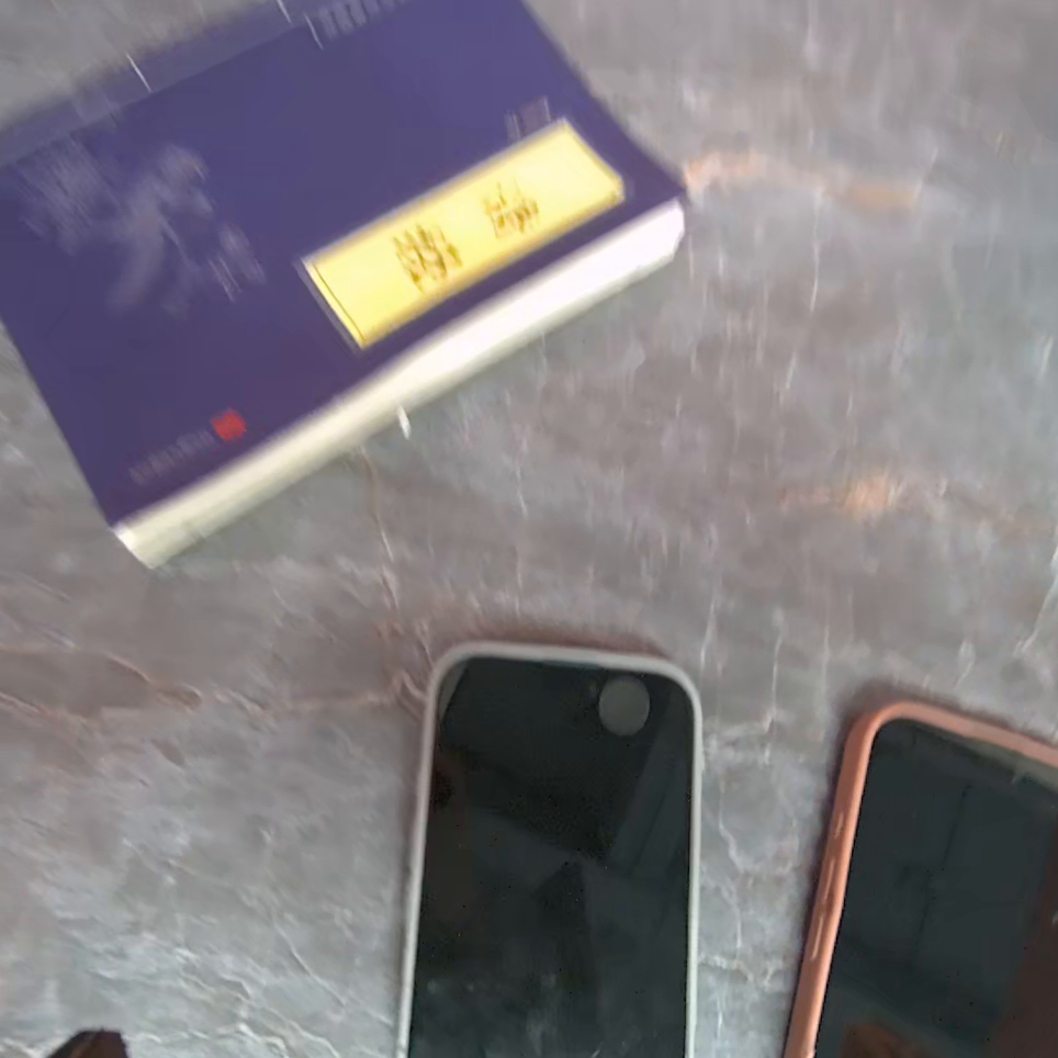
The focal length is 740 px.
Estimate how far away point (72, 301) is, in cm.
20.4
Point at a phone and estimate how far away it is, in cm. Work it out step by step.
Position in the image: (544, 1050)
Edges: (405, 973), (692, 981)
Size in the image = √((692 - 405)² + (981 - 973)²) = 287 px
True size ≈ 7.3 cm
Distance from the camera = focal length · true size / size in the image = 740 · 7.3 / 287 = 18.8 cm
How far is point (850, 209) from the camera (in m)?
0.247
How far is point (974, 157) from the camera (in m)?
0.255
